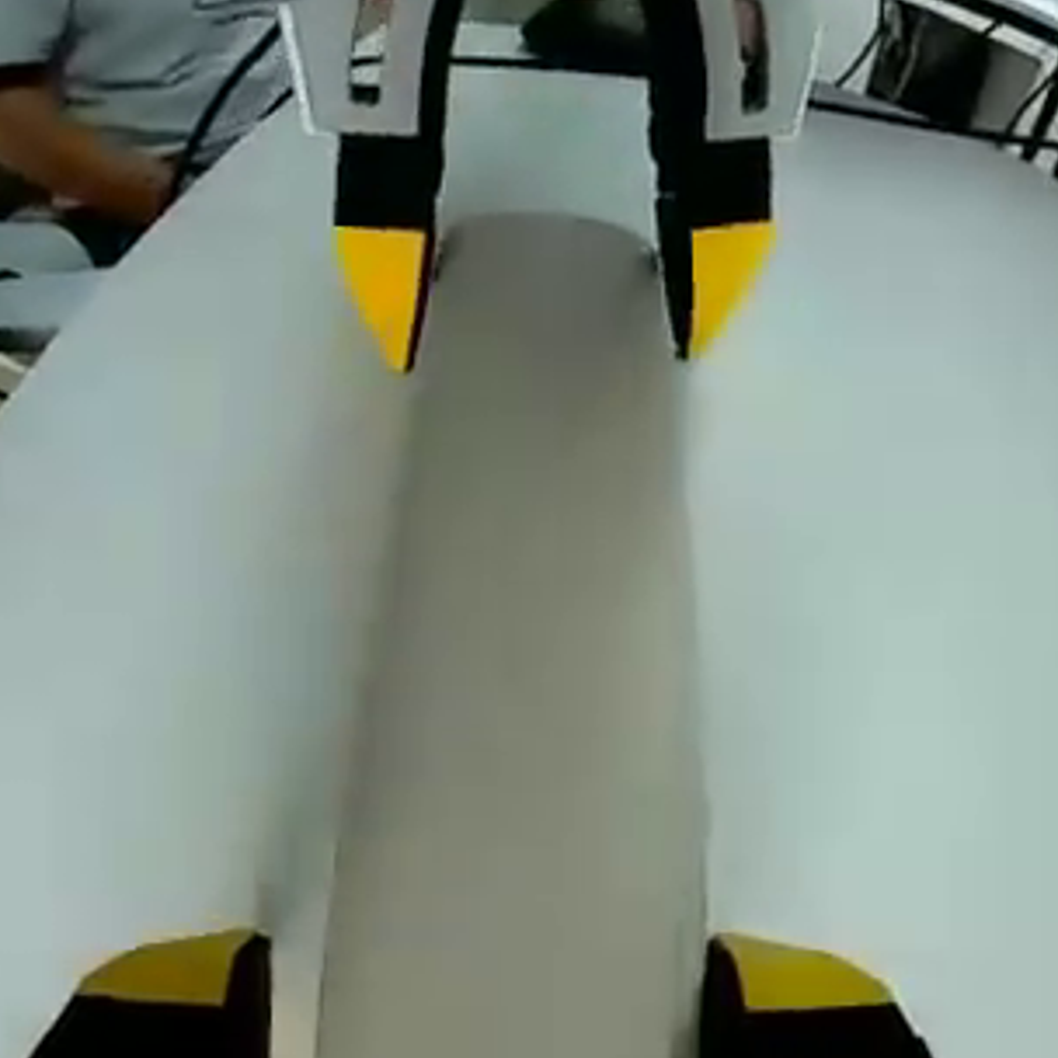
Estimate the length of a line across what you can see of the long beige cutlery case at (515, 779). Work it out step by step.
Actual size: about 5.3 cm
Opposite edges: (356, 765), (703, 796)
Size in the image = sqrt((703 - 356)^2 + (796 - 765)^2) = 348 px
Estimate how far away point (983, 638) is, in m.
0.15
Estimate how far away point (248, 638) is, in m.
0.15
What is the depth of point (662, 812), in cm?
10.3
